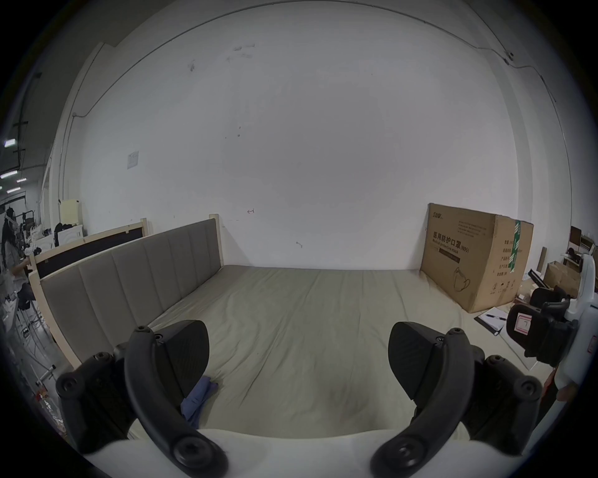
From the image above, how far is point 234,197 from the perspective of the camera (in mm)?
1153

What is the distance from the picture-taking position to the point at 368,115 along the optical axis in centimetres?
93.4

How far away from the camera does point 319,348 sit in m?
0.518

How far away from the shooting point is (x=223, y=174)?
3.667ft

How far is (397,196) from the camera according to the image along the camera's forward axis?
3.441ft

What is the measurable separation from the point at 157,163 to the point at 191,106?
22.40 inches

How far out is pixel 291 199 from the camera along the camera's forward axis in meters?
1.125

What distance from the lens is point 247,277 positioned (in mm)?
1061

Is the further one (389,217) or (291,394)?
(389,217)

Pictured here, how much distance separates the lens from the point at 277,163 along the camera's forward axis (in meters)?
1.078

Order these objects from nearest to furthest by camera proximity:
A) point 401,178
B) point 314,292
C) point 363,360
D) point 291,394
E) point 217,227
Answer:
point 291,394
point 363,360
point 314,292
point 401,178
point 217,227

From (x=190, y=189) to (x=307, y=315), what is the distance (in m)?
1.213

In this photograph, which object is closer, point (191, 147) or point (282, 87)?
point (282, 87)

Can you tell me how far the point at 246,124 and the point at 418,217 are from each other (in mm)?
1358

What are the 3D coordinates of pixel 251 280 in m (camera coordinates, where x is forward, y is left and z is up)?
(1.013, 0.286, -0.245)

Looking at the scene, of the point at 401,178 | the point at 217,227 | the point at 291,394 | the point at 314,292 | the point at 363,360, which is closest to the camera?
the point at 291,394

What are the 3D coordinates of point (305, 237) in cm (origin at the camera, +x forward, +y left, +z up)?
(117.6, -3.9, 1.7)

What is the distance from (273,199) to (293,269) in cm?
48.6

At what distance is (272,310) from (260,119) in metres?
1.174

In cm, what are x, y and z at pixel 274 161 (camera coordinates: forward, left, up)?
(107.6, 16.0, 51.0)

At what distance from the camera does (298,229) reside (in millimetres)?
1168

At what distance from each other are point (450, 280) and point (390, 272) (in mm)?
427
